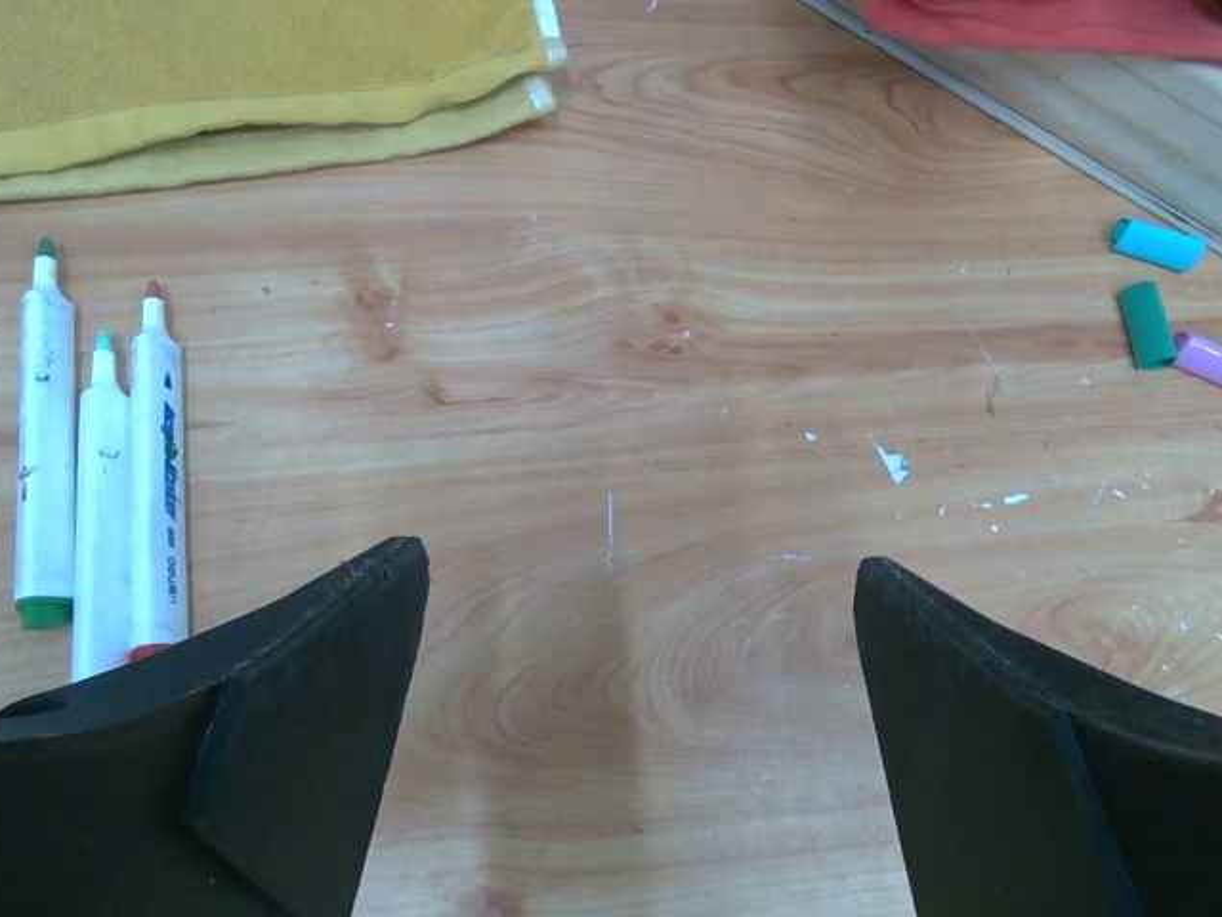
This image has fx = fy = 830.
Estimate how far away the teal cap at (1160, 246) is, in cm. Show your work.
Real span ≈ 3.3 cm
Opposite edges: (1112, 230), (1199, 259)
Span in pixels = sqrt((1199 - 1112)^2 + (259 - 230)^2) = 92 px
Distance = focal length * real span / span in pixels = 830 * 3.3 / 92 = 29.8 cm
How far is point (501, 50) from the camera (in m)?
0.27
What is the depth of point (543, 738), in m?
0.22
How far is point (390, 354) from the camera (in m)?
0.25
